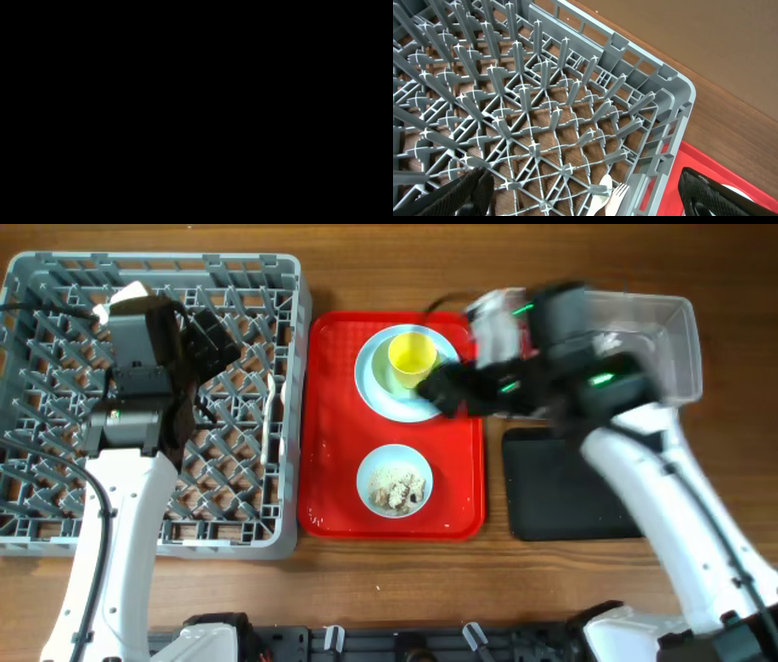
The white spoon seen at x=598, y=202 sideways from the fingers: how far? 2.2cm right
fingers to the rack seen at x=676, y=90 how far 30.0cm
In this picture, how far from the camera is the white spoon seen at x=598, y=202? 29.5cm
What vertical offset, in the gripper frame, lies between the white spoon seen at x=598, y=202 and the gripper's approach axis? 18.4cm down
